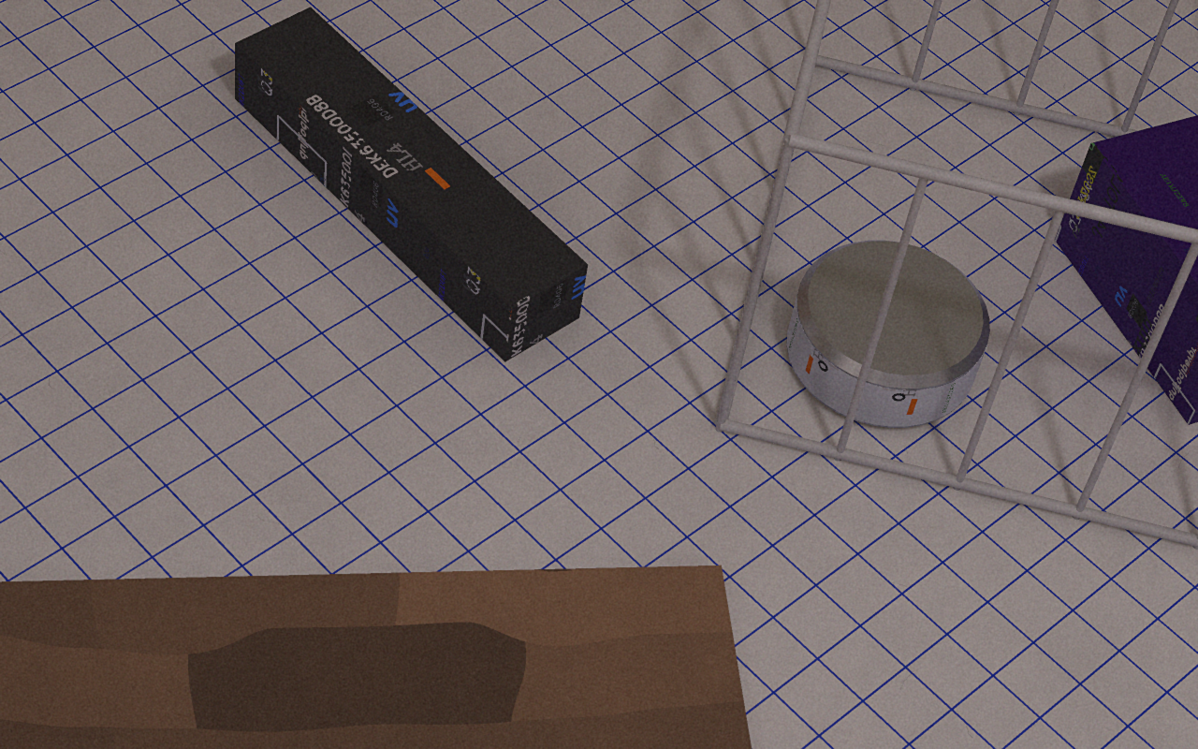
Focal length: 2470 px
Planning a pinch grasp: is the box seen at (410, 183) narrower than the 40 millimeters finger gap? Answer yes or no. no
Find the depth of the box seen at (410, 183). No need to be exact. 1078 millimeters
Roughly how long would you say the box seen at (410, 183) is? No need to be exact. 201 millimeters
